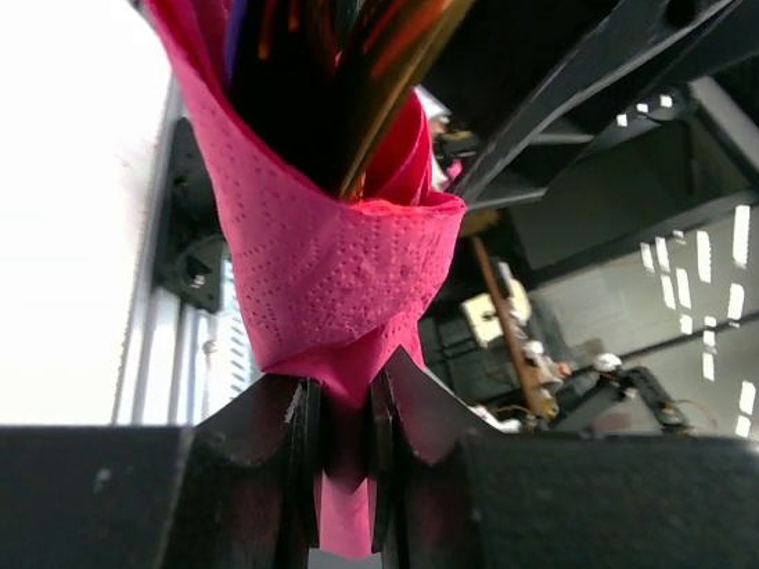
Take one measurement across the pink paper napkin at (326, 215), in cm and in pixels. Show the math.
Actual size ≈ 3.9 cm
Edge pixels: (230, 247), (430, 182)
Apparent size = √((430 - 230)² + (247 - 182)²) = 210 px
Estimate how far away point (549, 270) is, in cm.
516.1
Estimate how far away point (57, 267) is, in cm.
33.3
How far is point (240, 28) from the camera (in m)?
0.073
